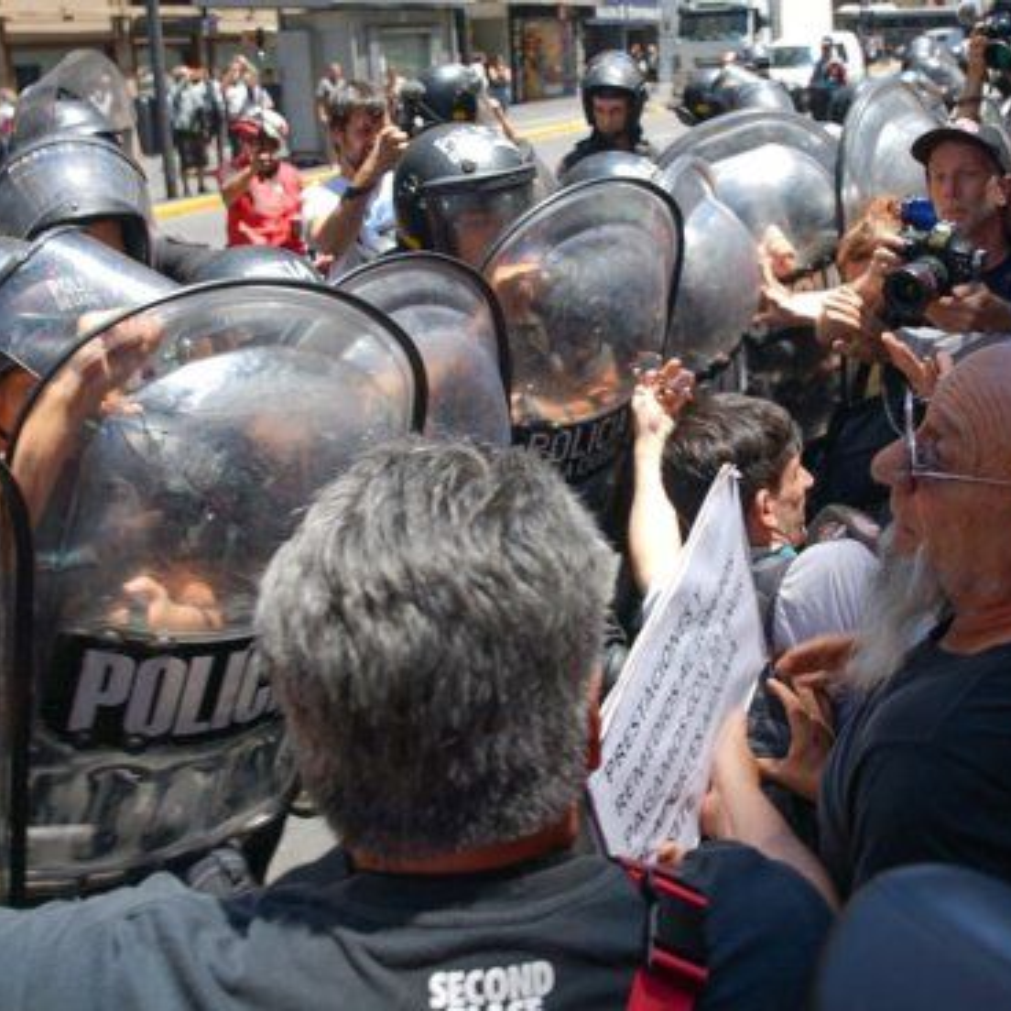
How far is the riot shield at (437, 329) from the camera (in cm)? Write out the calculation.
Edges: (389, 254), (508, 442)
Physical size ≈ 37.4 cm
Apparent size = √((508 − 389)² + (442 − 254)²) = 222 px
Focal length ≈ 1520 px
Distance from the camera = focal length × physical size / apparent size = 1520 × 37.4 / 222 = 256.1 cm
